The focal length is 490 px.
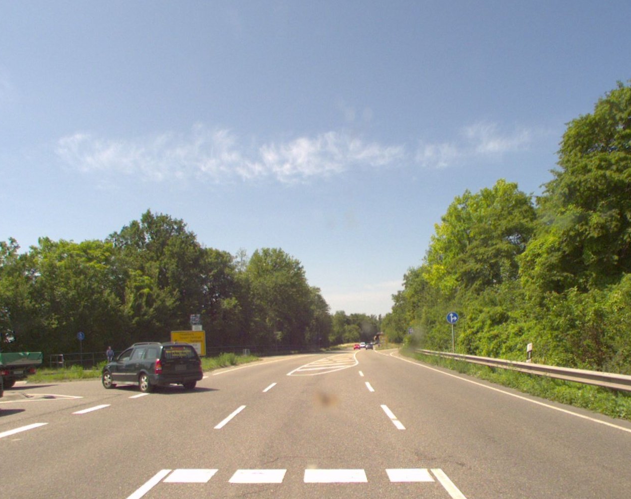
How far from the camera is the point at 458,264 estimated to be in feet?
111

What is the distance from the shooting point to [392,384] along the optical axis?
50.1 feet

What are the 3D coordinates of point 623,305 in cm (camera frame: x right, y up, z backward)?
(894, -163, -1405)

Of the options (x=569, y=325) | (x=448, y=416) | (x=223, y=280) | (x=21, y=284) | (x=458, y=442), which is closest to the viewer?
(x=458, y=442)

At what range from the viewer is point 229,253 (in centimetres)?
6645

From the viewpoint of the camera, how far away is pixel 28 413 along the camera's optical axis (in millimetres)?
10122

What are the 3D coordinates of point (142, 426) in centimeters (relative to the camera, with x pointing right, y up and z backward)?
(-303, -304, -812)

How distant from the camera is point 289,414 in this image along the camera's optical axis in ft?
30.2

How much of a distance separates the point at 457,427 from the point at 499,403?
10.9 feet

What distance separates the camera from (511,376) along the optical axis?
14.3 metres

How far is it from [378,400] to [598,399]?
15.3 ft

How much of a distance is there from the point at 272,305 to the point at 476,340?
47.8 m

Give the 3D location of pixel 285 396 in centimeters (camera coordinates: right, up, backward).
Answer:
(-80, -382, -1246)

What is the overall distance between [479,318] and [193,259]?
33388mm

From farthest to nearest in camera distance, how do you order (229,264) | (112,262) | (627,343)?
1. (229,264)
2. (112,262)
3. (627,343)

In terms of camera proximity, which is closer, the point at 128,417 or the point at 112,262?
the point at 128,417

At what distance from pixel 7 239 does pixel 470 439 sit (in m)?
43.6

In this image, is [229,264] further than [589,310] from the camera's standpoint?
Yes

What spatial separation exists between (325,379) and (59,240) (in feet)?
115

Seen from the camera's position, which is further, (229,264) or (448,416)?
(229,264)

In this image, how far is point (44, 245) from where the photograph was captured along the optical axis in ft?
141

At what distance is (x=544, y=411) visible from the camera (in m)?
9.28

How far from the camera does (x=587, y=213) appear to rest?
17483 mm
